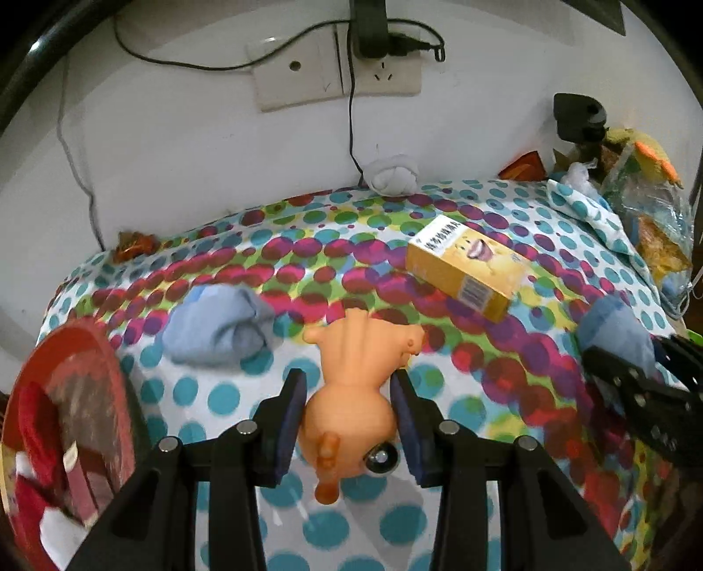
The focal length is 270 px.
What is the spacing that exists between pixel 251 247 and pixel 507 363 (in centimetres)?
24.5

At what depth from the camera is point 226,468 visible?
0.054 meters

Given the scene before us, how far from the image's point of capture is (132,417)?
0.136 meters

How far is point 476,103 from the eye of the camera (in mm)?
228

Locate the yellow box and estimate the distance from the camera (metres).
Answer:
(465, 272), 0.166 metres

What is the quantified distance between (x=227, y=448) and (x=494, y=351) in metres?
0.164

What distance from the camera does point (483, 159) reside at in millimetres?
289

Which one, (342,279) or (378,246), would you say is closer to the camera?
(342,279)

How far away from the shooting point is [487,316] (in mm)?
173

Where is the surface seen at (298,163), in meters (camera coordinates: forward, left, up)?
(0.270, 0.054, 0.158)

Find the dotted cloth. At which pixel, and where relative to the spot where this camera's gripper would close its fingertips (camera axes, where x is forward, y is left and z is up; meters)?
(505,377), offset (0.016, -0.102, -0.012)

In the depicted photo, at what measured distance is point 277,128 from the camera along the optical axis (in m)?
0.234

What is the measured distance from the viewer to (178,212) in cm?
27.9

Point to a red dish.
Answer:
[105,373]

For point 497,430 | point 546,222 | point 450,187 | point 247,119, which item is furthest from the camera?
point 450,187

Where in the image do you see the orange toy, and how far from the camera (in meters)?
(352, 395), 0.096 meters

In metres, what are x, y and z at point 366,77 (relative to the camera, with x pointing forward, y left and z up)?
(0.199, -0.020, 0.226)

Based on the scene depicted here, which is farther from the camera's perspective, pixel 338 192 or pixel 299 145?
pixel 338 192

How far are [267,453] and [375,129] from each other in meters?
0.303

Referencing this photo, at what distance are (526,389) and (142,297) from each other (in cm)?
35.1

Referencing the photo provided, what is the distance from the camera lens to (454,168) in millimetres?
297
